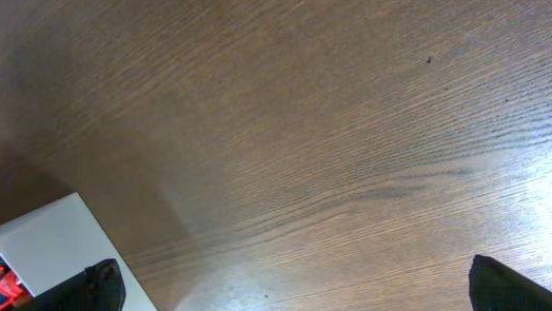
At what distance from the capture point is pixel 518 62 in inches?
8.64

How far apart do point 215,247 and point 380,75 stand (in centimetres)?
23.2

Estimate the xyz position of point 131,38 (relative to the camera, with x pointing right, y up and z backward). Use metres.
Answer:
(-0.123, 0.100, -0.294)

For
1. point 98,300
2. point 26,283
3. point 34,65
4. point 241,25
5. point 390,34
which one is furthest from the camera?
point 34,65

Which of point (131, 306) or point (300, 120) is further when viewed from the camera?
point (131, 306)

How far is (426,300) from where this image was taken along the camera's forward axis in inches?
12.05

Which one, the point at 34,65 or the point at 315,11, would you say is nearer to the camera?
the point at 315,11

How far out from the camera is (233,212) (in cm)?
33.0

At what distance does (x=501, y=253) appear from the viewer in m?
0.270

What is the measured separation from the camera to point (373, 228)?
0.294 m

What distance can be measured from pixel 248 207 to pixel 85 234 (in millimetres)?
178

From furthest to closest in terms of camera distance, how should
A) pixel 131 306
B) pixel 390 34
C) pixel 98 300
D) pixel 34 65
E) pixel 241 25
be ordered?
pixel 131 306
pixel 34 65
pixel 241 25
pixel 390 34
pixel 98 300

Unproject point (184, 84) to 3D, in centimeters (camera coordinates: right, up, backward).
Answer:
(-7.8, 6.1, -29.5)

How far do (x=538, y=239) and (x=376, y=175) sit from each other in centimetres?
13.4

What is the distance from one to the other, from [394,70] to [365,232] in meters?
0.141

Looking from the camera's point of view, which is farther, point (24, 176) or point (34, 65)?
point (24, 176)

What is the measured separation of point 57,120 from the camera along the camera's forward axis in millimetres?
350

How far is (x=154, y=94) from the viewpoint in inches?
12.10

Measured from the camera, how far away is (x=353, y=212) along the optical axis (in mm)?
294

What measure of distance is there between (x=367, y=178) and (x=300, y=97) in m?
0.086

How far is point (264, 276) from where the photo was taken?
349 mm

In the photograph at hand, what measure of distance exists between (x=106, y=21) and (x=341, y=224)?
0.268m

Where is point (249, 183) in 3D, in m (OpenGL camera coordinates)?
(-0.024, -0.026, -0.313)
